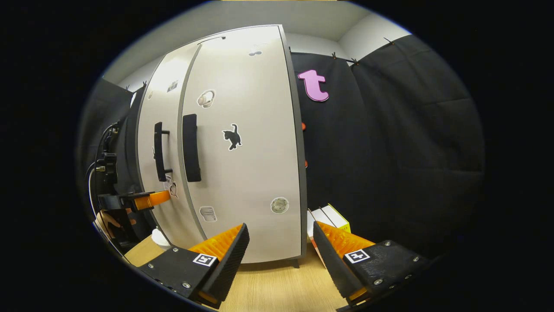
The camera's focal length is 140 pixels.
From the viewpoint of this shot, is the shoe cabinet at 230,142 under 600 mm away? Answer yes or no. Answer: yes
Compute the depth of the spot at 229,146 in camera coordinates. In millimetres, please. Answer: 278 mm
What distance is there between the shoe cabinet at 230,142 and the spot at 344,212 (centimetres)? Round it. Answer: 91 cm
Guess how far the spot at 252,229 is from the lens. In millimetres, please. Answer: 311 mm
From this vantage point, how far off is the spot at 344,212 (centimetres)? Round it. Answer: 82 cm
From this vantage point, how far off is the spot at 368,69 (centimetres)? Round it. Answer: 67 cm
